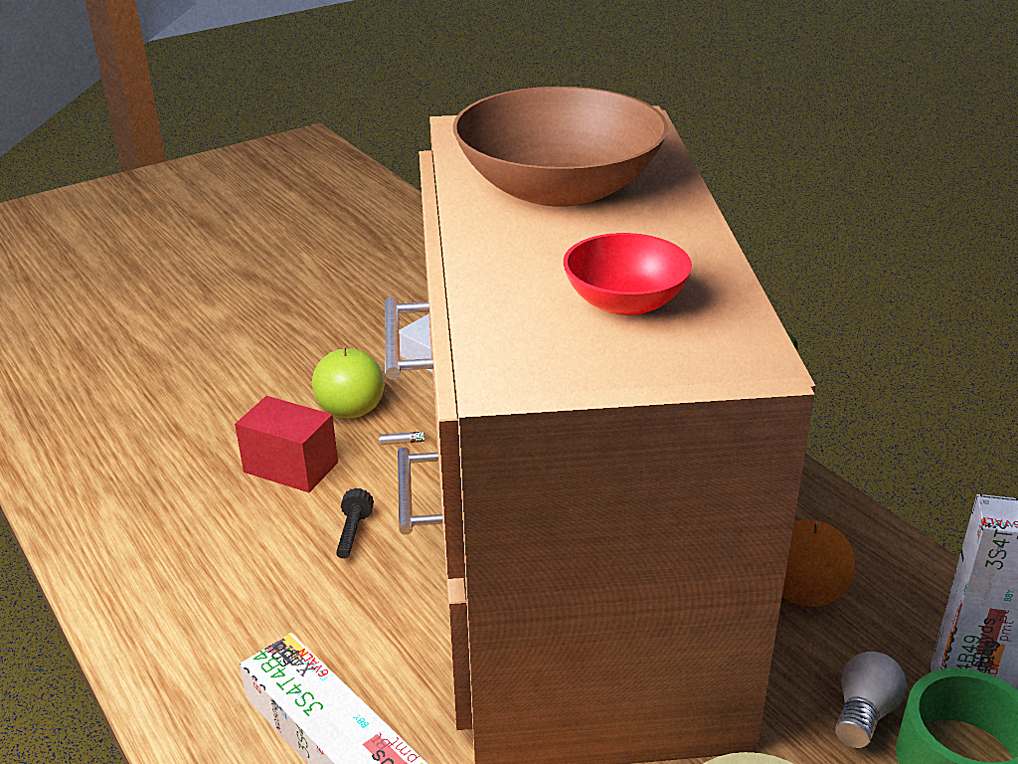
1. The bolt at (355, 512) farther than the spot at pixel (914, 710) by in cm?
23cm
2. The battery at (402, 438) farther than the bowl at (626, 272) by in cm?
38cm
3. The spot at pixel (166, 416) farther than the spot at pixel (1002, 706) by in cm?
37cm
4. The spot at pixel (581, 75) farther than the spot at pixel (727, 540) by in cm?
398cm
